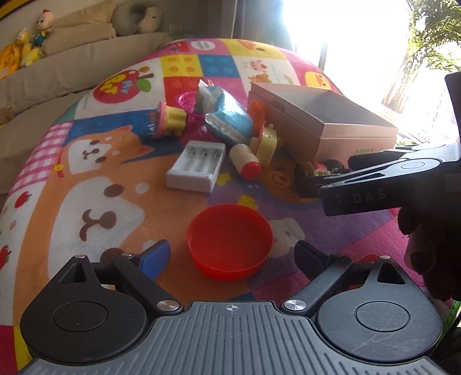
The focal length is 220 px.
The red cap at x=251, y=171 is fixed in place. Closer to the camera or farther from it: which way does the pink basket at x=187, y=101 have to go to reach it?
Answer:
closer
Which way, left or right, should the pink basket at x=187, y=101 be dragged across the image to reach the orange toy?
Answer:
right
Is the red cap at x=251, y=171 slimmer than 1 centimeter? True or false?
Answer:
false
What is the camera-frame offset (left/right, up/down, forward/back) of the orange toy at x=258, y=112 relative to the red round lid at x=230, y=241? A rough figure will do.
Answer:
4 centimeters to the right / 16 centimeters up / 15 centimeters forward
To put the pink basket at x=187, y=101 at the red cap at x=251, y=171, which way in the frame must it move? Answer with up or down.
Answer:
down
